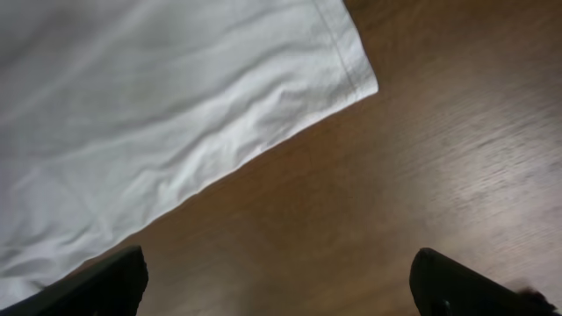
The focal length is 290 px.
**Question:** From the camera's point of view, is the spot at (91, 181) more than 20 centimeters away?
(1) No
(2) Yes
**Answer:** 2

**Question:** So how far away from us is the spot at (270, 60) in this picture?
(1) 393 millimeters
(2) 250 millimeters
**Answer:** 2

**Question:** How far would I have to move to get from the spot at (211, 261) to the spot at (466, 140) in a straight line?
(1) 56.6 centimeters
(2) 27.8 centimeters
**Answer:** 2

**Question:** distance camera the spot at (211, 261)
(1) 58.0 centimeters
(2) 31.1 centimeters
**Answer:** 2

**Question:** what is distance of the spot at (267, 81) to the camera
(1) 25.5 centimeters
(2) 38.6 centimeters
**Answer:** 1

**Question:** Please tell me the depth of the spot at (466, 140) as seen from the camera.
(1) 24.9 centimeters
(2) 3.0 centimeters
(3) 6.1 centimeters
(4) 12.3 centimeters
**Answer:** 1

